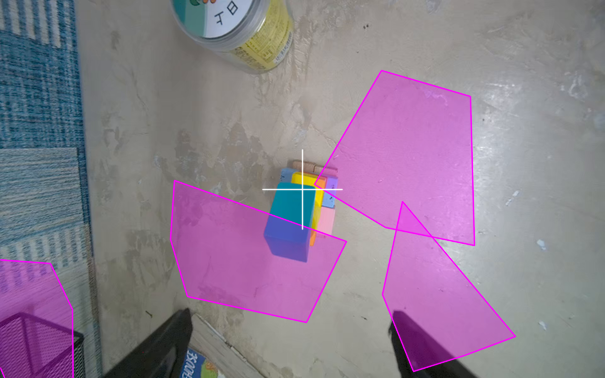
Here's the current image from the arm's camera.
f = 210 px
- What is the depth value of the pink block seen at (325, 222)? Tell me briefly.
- It's roughly 22.2cm from the lens.
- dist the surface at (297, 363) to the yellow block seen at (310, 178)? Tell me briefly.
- Roughly 26.9cm.
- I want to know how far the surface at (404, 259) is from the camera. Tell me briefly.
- Close to 23.6cm.
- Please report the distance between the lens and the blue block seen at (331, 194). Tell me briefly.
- Looks like 21.5cm.
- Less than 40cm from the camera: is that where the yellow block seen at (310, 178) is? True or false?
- True.
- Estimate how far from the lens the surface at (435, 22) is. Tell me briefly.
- 19.3cm.
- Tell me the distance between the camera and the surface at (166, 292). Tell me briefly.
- The camera is 34.8cm from the surface at (166, 292).
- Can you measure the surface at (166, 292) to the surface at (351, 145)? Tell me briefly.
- About 35.9cm apart.
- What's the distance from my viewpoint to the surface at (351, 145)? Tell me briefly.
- 23.1cm, roughly.
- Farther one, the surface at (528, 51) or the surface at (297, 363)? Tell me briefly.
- That's the surface at (297, 363).
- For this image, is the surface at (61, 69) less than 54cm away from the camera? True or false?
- True.
